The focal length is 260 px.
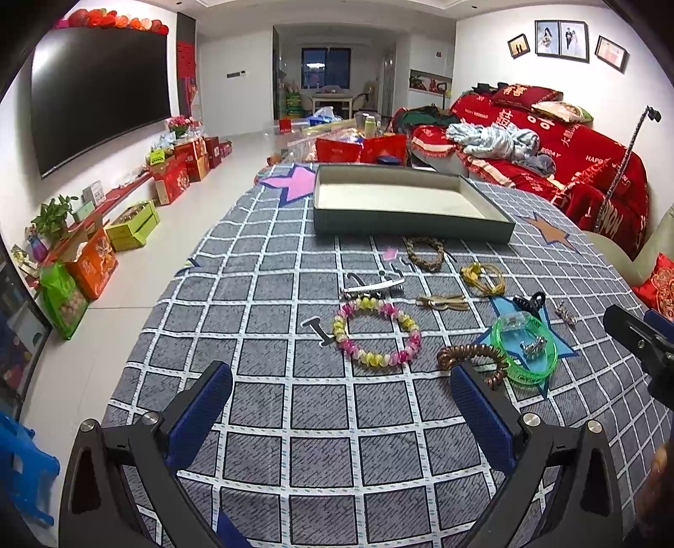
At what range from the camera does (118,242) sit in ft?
3.98

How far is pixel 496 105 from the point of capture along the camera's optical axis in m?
1.66

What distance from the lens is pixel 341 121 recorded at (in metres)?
1.01

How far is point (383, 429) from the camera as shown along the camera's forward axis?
0.485ft

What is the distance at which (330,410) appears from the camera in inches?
6.21

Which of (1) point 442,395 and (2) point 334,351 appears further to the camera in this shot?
(2) point 334,351

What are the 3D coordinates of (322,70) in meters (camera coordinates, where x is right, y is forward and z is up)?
(-0.398, 4.329, 4.933)

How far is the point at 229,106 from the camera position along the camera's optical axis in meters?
3.46

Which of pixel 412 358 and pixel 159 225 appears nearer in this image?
pixel 412 358

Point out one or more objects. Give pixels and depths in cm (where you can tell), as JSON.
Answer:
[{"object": "dark window", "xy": [326, 67]}, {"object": "plant", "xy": [52, 215]}, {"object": "big dark TV", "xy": [97, 92]}, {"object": "dining table", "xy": [332, 96], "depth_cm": 460.2}]

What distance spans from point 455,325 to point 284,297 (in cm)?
15.6

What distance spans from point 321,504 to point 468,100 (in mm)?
3297

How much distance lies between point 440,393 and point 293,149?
90.8 centimetres

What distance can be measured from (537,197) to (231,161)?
3.02 metres

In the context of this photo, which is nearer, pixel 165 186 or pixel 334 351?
pixel 334 351

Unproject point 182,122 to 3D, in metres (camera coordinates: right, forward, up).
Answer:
(-1.818, 2.135, 1.920)

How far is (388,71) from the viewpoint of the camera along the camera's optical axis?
13.508 feet

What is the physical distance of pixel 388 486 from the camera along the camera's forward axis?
0.389 ft
